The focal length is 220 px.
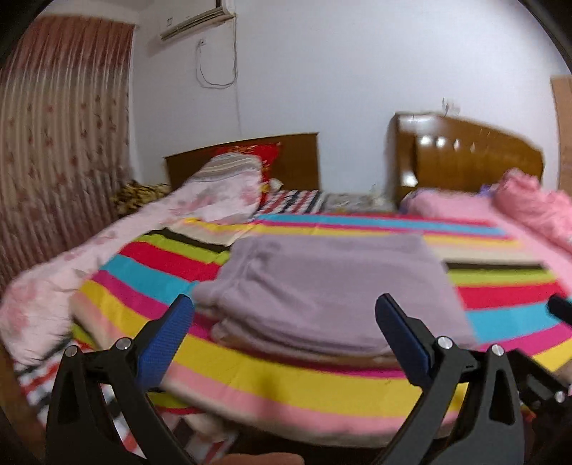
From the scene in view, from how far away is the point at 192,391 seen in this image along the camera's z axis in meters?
0.172

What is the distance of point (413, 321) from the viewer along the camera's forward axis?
79 millimetres

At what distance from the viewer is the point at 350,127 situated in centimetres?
146.3

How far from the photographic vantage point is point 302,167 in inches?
64.96

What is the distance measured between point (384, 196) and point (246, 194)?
100.8cm

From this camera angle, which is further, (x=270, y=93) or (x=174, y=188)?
(x=174, y=188)

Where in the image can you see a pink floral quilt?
(89, 265)

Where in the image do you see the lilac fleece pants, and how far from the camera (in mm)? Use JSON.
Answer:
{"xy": [333, 290], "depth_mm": 250}

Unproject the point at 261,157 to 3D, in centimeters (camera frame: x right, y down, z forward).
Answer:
(-16.5, -55.4, 151.4)

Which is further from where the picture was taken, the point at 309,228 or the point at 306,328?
the point at 309,228

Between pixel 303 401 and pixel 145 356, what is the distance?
0.168 m

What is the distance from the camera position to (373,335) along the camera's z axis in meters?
0.178

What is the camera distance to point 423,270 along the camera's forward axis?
0.843 feet

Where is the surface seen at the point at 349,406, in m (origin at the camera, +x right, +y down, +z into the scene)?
(0.060, 0.158, 0.152)

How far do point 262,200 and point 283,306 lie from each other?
1170mm

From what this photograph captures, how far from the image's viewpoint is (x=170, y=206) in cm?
137.2

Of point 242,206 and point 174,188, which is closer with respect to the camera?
point 242,206

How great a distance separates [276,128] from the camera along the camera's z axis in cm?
159.9

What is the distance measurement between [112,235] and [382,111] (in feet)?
6.377
